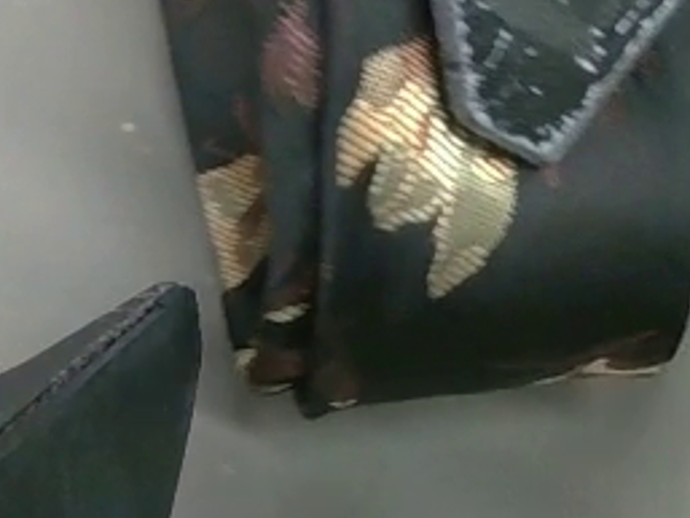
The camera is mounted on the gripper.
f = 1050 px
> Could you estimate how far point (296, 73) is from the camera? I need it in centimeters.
12.5 centimeters
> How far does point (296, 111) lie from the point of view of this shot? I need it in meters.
0.126 meters
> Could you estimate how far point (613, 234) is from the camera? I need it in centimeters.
12.4 centimeters
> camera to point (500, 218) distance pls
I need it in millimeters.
123 millimeters
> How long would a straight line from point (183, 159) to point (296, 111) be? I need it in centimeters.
4.1 centimeters
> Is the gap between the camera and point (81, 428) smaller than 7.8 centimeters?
no
